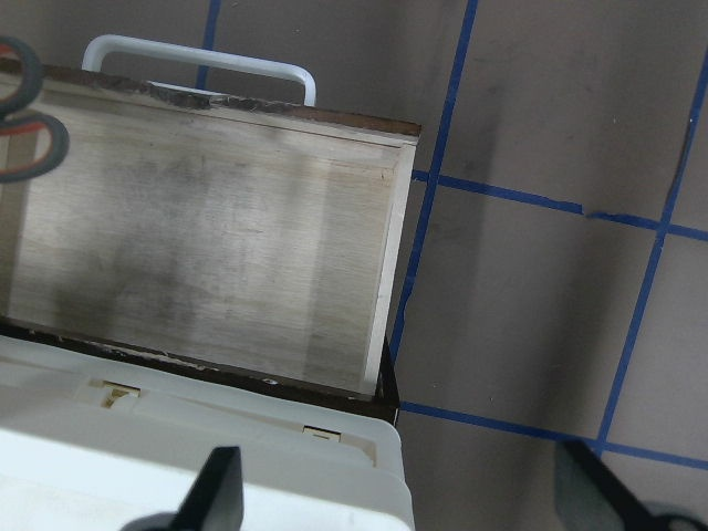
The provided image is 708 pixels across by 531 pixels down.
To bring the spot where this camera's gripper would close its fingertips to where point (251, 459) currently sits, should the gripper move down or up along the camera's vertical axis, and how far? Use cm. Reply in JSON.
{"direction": "down", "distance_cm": 3.8}

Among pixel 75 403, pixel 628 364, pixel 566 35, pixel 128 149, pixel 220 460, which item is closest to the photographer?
pixel 220 460

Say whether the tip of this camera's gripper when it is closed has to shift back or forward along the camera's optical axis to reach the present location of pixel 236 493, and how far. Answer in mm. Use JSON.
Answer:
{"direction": "back", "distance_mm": 21}

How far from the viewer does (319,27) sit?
1.626ft

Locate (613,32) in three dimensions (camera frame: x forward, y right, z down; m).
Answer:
(0.493, 0.245, -0.222)

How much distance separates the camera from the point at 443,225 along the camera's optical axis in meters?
0.518

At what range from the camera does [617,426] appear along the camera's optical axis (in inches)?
21.30

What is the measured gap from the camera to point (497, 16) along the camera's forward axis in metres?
0.492

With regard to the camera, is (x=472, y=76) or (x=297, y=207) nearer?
(x=297, y=207)

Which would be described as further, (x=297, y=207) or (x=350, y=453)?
(x=297, y=207)

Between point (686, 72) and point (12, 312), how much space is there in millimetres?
643

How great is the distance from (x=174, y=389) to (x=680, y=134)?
0.513 m

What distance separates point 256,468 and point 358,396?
0.336 ft

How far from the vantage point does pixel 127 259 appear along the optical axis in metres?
0.403

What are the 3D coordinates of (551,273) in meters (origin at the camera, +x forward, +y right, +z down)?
(0.522, 0.195, 0.012)

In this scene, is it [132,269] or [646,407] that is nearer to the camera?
[132,269]

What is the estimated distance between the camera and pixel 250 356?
0.406 meters

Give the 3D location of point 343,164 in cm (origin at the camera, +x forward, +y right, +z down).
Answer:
(39.2, -1.3, -7.5)

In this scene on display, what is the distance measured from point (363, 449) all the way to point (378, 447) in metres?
0.011

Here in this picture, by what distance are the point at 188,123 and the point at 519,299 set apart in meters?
0.355

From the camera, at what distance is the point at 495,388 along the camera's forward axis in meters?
0.538

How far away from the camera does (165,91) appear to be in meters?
0.343

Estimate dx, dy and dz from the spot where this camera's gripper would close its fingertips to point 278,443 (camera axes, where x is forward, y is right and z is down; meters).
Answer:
(0.113, -0.055, 0.037)

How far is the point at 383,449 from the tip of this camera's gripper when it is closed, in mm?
136

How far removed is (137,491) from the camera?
0.237 m

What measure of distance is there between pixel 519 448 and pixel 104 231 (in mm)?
456

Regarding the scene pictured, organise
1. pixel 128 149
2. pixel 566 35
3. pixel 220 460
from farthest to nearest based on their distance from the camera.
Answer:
pixel 566 35
pixel 128 149
pixel 220 460
